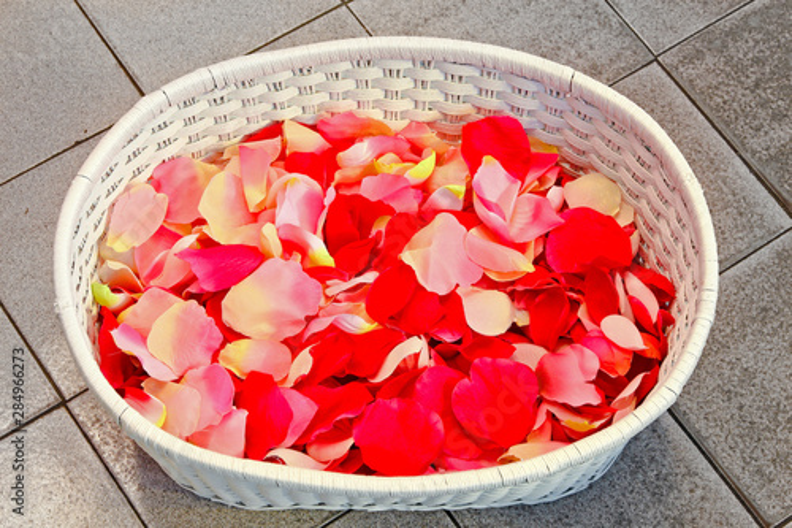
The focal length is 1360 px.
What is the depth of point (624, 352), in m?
0.884
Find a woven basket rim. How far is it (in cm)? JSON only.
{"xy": [382, 484], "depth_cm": 79.2}
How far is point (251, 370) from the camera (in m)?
0.880
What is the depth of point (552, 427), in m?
0.886
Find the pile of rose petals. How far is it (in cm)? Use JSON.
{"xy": [379, 298], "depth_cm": 88.8}
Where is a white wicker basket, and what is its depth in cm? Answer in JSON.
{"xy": [398, 99], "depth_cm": 95.6}
